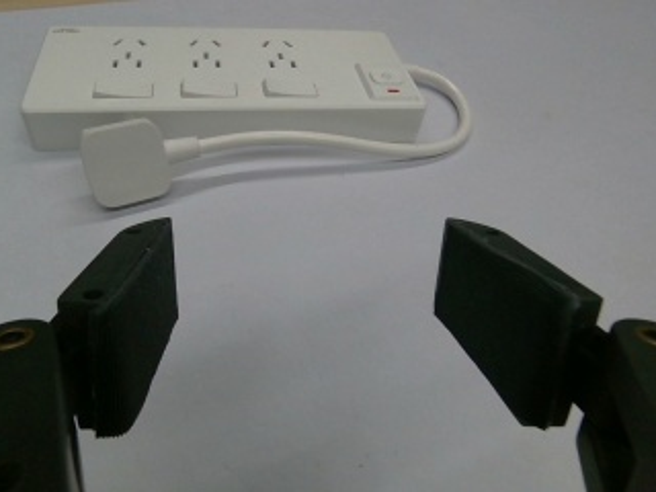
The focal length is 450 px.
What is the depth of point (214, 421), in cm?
15.6
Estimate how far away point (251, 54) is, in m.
0.263
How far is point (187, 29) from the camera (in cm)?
27.5
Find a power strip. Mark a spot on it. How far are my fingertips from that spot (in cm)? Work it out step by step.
Where the fingertips would meet: pixel (316, 275), depth ~ 11.4 cm
Power strip: pixel (214, 83), depth ~ 23.9 cm
Ahead = object depth - fingertip depth = 23.9 - 11.4 = 12.5 cm
Right of the fingertips ~ -4.4 cm
Down from the fingertips ~ -9.5 cm
Straight-line distance = sqrt(ahead**2 + right**2 + down**2) = sqrt(12.5**2 + (-4.4)**2 + (-9.5)**2) = 16.3 cm
